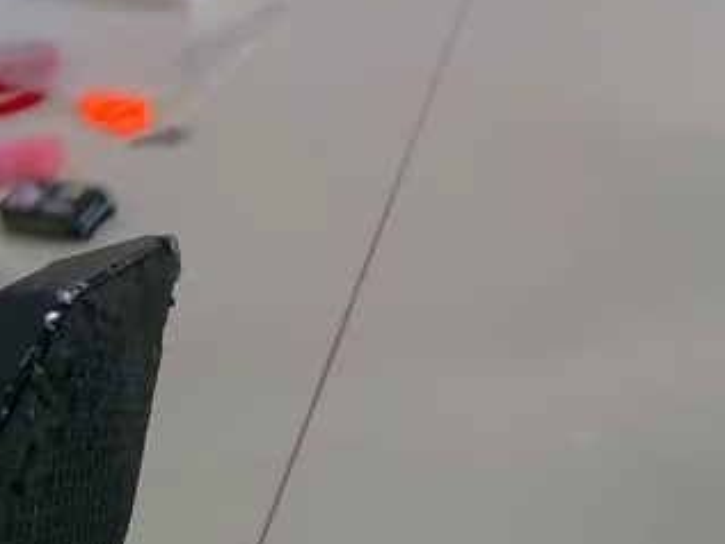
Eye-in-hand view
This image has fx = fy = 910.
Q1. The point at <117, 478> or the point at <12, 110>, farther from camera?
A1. the point at <12, 110>

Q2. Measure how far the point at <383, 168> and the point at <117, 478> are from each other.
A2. roughly 37.3 cm

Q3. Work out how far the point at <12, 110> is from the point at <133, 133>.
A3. roughly 8.8 cm

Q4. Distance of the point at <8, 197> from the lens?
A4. roughly 42.6 cm

